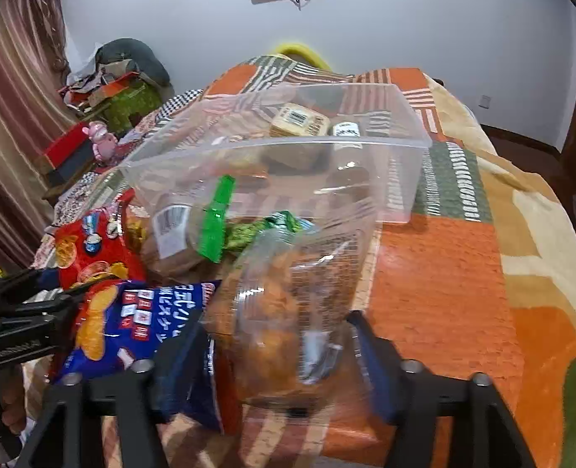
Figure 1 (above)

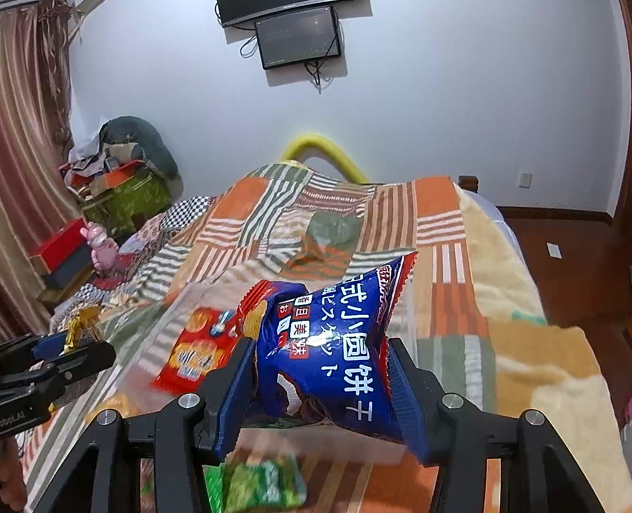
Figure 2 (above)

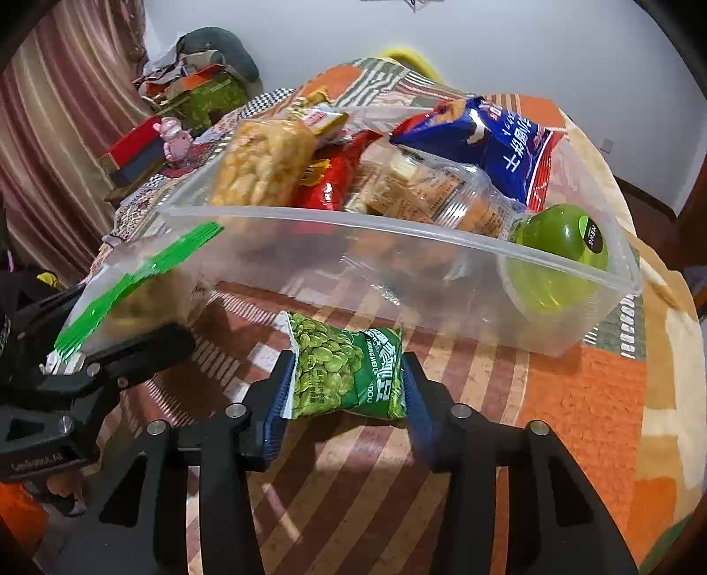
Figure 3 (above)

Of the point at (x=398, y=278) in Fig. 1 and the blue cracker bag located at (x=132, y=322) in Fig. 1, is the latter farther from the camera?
no
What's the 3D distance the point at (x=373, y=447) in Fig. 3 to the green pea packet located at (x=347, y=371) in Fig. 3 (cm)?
4.1
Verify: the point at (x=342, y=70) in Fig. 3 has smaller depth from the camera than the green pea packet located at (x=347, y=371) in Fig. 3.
no
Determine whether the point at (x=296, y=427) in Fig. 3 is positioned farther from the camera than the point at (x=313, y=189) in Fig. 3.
no
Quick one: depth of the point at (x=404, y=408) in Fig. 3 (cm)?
10.3
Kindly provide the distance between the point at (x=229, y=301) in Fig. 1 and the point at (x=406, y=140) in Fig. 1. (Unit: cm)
13.4
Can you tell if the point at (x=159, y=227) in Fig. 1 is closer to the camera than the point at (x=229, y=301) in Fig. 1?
no
